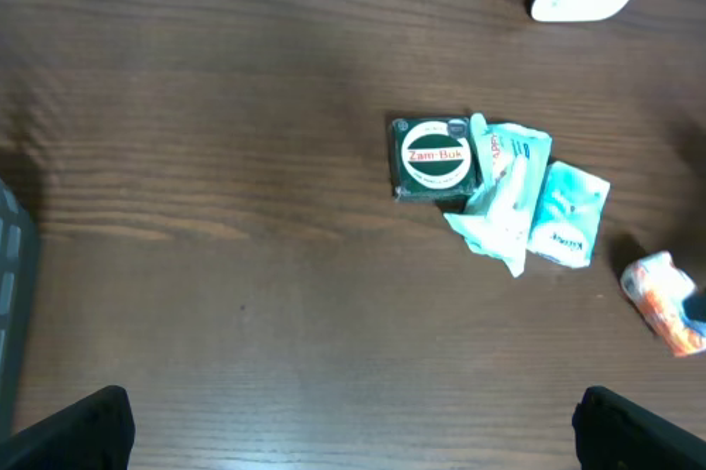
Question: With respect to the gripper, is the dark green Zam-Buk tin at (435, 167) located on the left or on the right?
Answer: Right.

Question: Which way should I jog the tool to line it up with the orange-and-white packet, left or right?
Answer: Right.

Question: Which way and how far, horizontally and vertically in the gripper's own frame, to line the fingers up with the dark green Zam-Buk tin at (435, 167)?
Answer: Right 68 mm and down 26 mm.

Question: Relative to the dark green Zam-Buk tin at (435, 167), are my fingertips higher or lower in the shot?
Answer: Lower.

